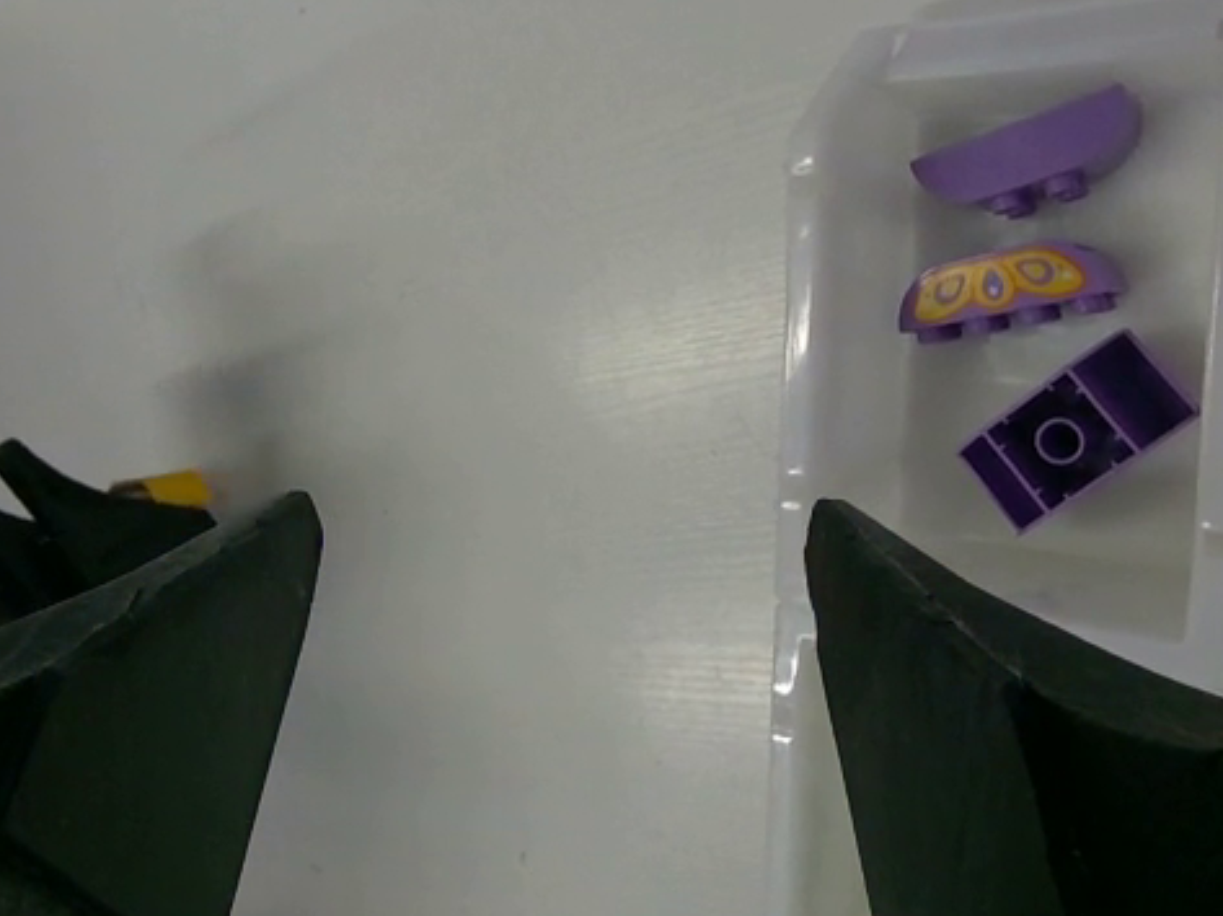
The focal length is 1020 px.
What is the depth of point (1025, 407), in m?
0.29
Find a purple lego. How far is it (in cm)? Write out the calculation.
Location: (1043, 156)
Edges: (1019, 119), (1047, 197)
Size in the image = √((1047 − 1019)² + (197 − 119)²) = 83 px
True size ≈ 2.5 cm
Depth = focal length × true size ÷ size in the image = 1020 × 2.5 ÷ 83 = 30.7 cm
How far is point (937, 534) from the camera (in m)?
0.35
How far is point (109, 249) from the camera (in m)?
0.66
